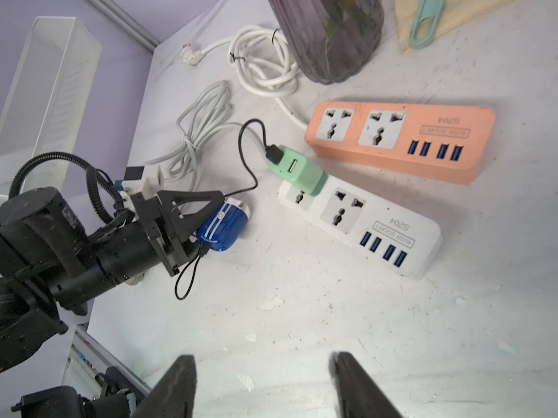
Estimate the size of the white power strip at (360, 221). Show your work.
Physical span ~ 16.1 cm
Endpoints: (281, 184), (434, 256)
Apparent span = sqrt((434 - 281)**2 + (256 - 184)**2) = 169 px
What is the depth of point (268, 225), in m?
0.338
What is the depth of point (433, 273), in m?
0.217
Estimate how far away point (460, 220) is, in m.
0.214
